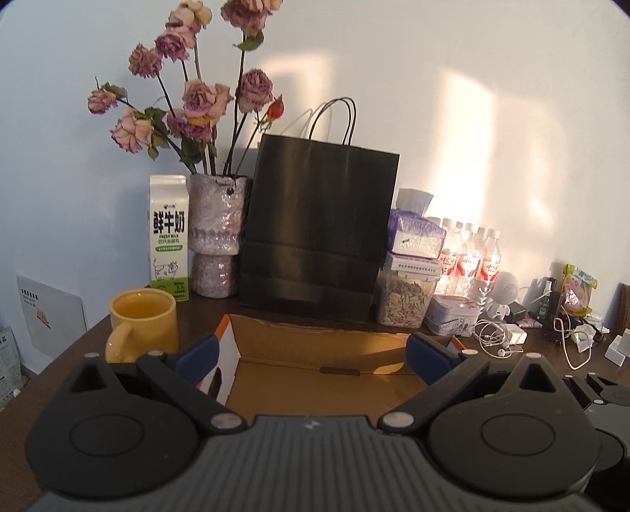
[request] To bring the black paper bag at (315, 230) to the milk carton at (167, 191), should the robot move it toward the left or the right side of the image?
[reply] left
[request] If the robot picked up the yellow mug, would it need to carry it left or right to reach the cardboard box at (276, 368)?
[reply] right
[request] With the black paper bag at (315, 230) as the fixed target, is the yellow mug moved down or up in the image?
[reply] up
[request] i need to know: does the yellow mug go farther from the camera or closer to the camera when it's moved to the black paper bag at (315, 230)?
[reply] farther
[request] Up or down: where is the milk carton at (167, 191) in the image relative to the cardboard box at (276, 368)?
[reply] up
